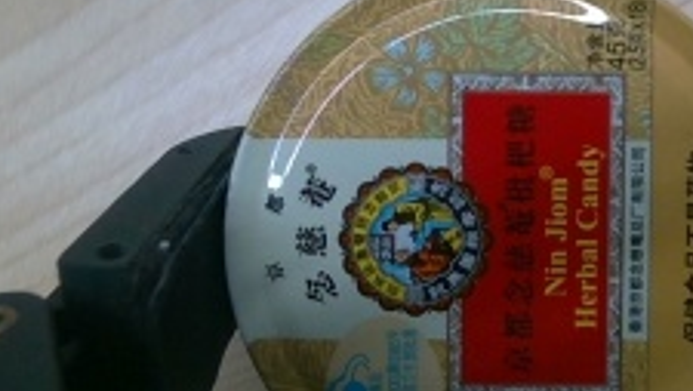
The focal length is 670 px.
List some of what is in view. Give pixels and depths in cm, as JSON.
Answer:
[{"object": "round candy tin", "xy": [509, 223], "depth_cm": 7.3}]

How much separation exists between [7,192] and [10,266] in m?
0.013

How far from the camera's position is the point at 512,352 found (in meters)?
0.075

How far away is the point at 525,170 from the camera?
2.84 inches

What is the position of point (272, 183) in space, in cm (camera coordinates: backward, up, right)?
(-7.8, 0.2, -0.8)

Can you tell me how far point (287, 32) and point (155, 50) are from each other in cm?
2.4

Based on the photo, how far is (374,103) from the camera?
74 mm

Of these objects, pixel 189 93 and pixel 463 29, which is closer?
pixel 463 29

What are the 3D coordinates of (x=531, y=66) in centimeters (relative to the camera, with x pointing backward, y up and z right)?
(-7.1, 1.4, 2.0)

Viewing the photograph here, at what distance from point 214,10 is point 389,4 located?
0.054 m

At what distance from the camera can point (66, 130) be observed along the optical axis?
4.89 inches

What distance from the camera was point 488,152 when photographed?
7.3cm

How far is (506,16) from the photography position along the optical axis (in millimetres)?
70

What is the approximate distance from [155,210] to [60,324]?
1.4 cm

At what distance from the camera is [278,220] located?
0.256 feet

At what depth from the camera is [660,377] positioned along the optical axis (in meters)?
0.073

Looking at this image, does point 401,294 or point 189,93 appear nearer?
point 401,294
